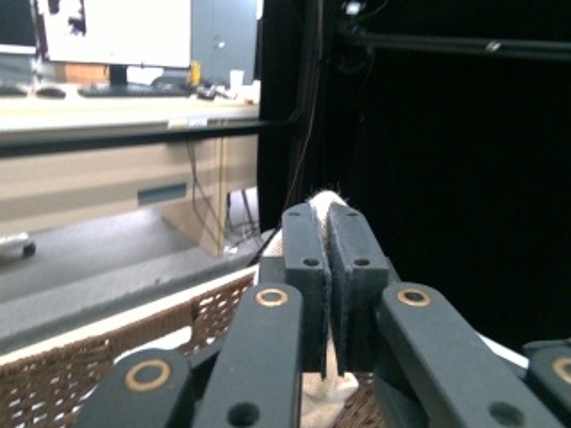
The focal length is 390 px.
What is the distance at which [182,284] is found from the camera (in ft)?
5.460

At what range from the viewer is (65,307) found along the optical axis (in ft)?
4.753

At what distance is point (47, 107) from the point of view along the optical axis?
1219mm

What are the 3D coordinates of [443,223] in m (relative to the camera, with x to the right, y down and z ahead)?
(0.549, 0.034, 1.354)

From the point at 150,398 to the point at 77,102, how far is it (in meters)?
1.508

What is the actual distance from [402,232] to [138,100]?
3.721 ft

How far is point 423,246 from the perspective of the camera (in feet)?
4.688

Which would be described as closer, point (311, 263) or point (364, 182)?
point (311, 263)

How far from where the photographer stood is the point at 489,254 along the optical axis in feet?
4.115

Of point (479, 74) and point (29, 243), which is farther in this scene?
point (29, 243)

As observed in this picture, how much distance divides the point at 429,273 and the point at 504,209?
36.0 centimetres

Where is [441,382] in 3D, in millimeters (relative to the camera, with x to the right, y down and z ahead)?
(21, 23, 53)

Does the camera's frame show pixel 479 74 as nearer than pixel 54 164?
Yes

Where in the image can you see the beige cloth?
(327, 198)

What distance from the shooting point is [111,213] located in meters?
1.513

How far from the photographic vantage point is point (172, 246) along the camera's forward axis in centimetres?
193.6

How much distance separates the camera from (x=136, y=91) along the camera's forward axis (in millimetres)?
1560

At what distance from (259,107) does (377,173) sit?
52.7cm
